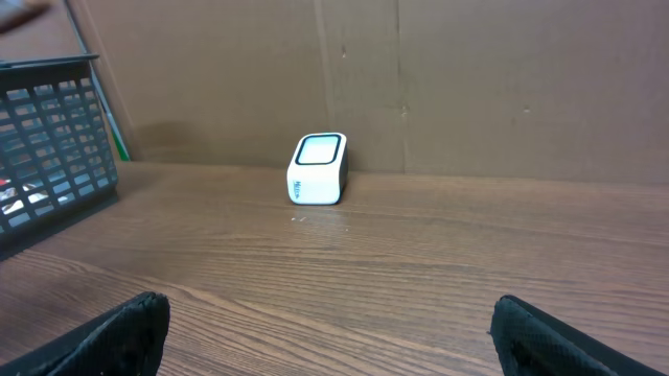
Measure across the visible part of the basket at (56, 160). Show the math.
Physical span ≈ 26.8 cm
Edge pixels: (58, 59), (58, 217)
Span in the image = 217 - 59 = 158 px
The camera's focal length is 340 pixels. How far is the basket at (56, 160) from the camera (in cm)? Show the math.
Depth = focal length × physical span / span in the image = 340 × 26.8 / 158 = 57.7 cm
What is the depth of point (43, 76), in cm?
53.4
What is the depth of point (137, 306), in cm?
8.2
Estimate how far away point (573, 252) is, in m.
0.383
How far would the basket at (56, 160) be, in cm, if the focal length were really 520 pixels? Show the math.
Depth = focal length × physical span / span in the image = 520 × 26.8 / 158 = 88.2 cm
